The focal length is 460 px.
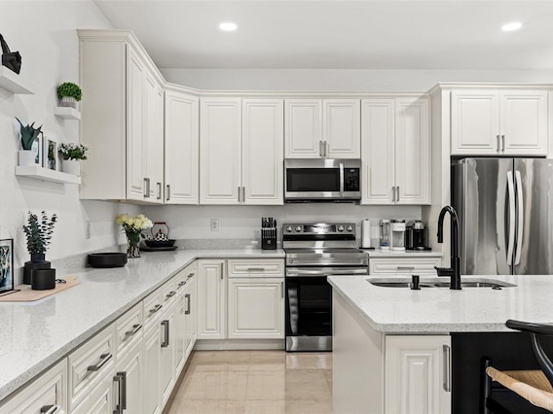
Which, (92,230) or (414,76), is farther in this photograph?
(414,76)

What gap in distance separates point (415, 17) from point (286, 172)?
1731mm

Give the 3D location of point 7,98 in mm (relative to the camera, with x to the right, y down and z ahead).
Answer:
(-1257, -507, 2151)

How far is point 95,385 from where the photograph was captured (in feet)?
5.06

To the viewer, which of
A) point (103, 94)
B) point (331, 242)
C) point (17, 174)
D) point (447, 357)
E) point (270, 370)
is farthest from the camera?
point (331, 242)

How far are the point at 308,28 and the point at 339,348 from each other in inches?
102

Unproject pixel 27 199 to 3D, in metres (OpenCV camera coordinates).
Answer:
(-1.27, -0.04, 2.34)

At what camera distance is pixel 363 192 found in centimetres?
453

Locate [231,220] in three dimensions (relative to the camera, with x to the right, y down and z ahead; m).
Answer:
(-0.47, 0.14, 4.82)

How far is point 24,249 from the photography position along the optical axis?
232cm

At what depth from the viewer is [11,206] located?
218cm

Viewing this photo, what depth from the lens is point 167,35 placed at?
392 cm

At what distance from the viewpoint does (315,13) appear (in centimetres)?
350

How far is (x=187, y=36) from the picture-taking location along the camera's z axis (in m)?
3.94

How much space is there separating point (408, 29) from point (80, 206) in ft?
9.54

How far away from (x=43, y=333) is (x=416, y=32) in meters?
3.63

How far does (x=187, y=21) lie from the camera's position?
3636 millimetres

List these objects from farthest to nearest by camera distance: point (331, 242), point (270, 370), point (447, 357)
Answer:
point (331, 242)
point (270, 370)
point (447, 357)

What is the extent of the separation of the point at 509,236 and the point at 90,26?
374 centimetres

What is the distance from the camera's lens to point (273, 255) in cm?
419

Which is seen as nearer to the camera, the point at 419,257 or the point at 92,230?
the point at 92,230

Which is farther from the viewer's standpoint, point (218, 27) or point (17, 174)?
point (218, 27)

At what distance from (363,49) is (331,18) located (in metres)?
0.76
